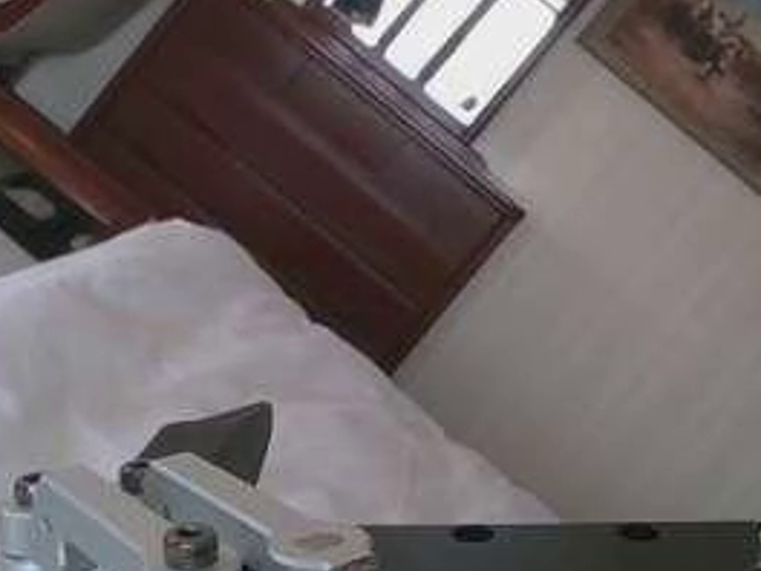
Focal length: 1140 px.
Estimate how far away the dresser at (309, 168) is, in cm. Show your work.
True size ≈ 114.6 cm
Opposite edges: (148, 42), (461, 286)
Size in pixels = sqrt((461 - 148)^2 + (286 - 42)^2) = 397 px
Depth = focal length * true size / size in pixels = 1140 * 114.6 / 397 = 329.1 cm
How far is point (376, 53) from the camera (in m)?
3.68
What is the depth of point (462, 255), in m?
3.30
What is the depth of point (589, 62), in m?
3.72
